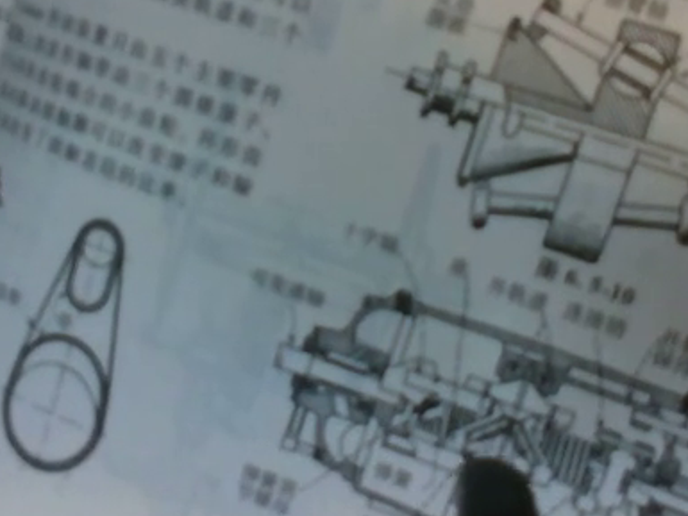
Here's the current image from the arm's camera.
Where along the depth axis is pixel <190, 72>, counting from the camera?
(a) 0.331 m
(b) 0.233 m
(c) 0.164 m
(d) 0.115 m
(d) 0.115 m
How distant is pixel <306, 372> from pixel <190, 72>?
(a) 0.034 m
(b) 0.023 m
(a) 0.034 m
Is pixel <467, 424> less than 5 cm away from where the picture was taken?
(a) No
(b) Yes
(a) No
